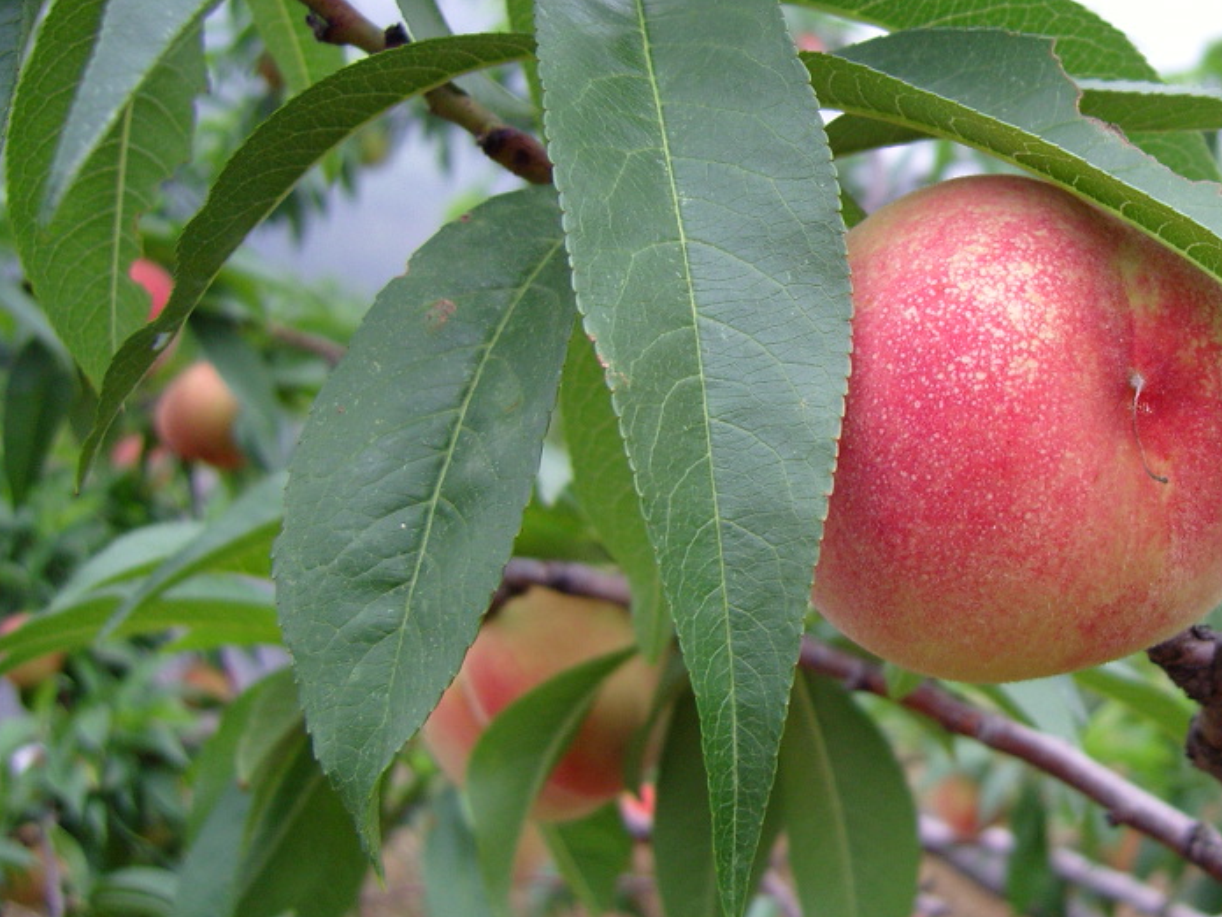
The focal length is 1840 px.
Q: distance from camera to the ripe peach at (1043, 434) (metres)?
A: 0.229 m
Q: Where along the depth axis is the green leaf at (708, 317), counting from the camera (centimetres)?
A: 21.6 cm
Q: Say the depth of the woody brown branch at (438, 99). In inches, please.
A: 10.9 in
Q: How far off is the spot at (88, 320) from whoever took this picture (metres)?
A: 0.291 m
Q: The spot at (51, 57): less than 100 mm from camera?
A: no
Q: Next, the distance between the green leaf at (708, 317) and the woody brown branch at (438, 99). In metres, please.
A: 0.084 m
